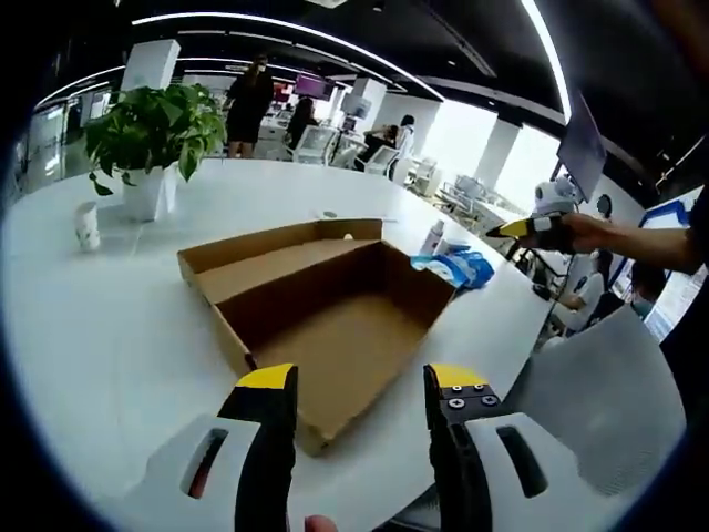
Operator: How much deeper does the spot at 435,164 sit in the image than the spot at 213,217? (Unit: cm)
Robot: 421
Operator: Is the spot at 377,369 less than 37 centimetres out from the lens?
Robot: yep
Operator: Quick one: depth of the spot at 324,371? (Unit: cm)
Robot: 26
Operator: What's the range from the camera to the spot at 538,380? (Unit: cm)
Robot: 30
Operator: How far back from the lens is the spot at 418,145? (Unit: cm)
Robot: 542
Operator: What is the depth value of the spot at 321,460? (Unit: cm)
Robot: 17
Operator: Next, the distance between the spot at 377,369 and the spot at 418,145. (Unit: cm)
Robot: 621
